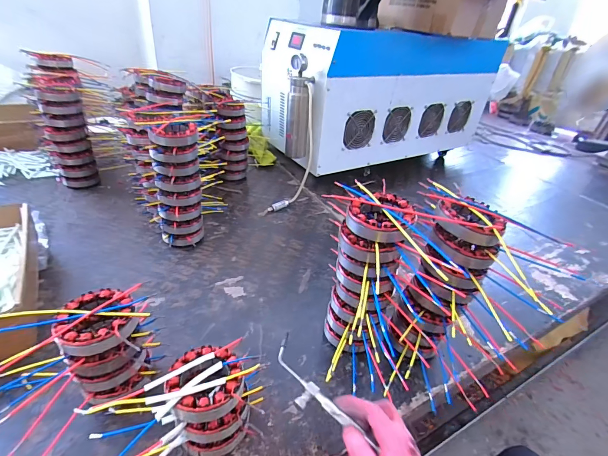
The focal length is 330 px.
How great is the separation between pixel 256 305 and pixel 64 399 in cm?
30.3

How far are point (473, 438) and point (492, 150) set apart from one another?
3.987 feet

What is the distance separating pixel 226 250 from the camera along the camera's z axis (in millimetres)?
745

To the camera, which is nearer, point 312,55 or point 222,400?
point 222,400

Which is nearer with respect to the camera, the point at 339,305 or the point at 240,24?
the point at 339,305

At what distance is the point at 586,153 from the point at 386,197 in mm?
1549

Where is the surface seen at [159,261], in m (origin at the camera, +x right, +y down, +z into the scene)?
(-0.300, 0.069, 0.695)

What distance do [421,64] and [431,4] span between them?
0.513 ft

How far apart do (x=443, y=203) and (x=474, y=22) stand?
2.465 feet

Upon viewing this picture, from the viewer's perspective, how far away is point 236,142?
3.165ft

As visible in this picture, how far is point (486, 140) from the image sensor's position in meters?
1.628

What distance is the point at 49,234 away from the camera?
72.3cm

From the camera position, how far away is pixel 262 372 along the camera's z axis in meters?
0.504

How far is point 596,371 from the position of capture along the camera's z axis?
1.172 meters

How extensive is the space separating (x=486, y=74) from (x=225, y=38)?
1070mm

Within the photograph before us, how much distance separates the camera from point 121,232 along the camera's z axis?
76.2cm

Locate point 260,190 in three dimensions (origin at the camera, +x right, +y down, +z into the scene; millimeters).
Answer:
(-129, -111, 1000)

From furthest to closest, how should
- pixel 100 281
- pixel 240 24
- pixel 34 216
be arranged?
pixel 240 24
pixel 34 216
pixel 100 281

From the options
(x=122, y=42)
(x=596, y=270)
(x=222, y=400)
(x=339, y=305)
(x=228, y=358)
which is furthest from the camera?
(x=122, y=42)

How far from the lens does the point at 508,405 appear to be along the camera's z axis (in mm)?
1063

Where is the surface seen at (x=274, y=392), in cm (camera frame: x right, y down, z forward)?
(-4.3, 23.6, 48.1)

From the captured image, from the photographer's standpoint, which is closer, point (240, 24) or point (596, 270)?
point (596, 270)

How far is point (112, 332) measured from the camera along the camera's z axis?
38.3 cm
